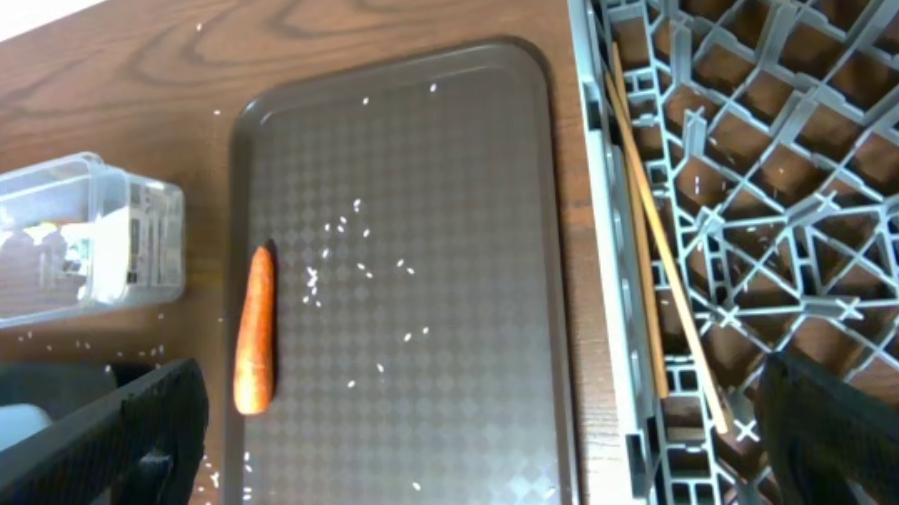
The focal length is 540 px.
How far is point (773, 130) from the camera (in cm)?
34.4
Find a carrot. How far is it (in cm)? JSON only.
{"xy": [259, 324], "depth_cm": 45.2}
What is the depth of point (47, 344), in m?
0.56
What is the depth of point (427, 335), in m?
0.42
